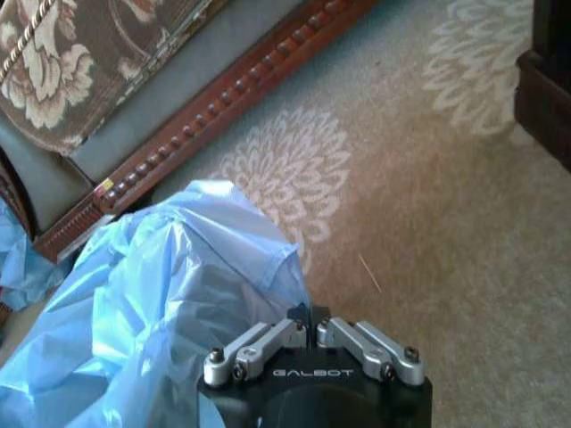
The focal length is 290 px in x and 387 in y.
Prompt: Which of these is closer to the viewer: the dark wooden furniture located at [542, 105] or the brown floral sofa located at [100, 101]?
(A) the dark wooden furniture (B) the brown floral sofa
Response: A

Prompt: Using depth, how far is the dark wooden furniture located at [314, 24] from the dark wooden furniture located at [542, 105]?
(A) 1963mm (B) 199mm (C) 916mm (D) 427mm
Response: D

